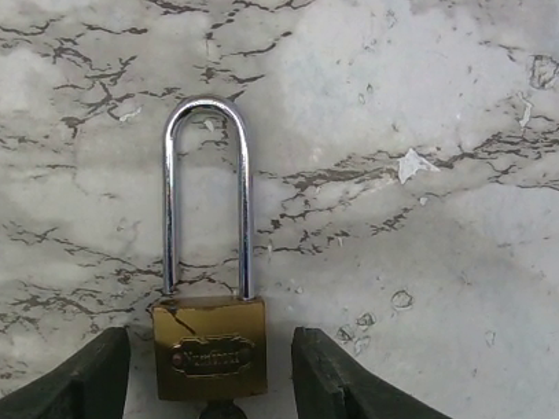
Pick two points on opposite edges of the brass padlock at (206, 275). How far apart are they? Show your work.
Physical size: about 8.0 cm
Endpoints: (197, 98), (213, 399)
Size in the image = sqrt((213 - 197)^2 + (399 - 98)^2) = 301 px
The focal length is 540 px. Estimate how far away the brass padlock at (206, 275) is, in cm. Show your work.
Distance = focal length * physical size / size in the image = 540 * 8.0 / 301 = 14.4 cm
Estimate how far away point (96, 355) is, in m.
0.119
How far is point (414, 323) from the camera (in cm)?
15.4
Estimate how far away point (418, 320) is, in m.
0.154
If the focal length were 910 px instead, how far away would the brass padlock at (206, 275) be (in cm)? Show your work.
Distance = focal length * physical size / size in the image = 910 * 8.0 / 301 = 24.2 cm
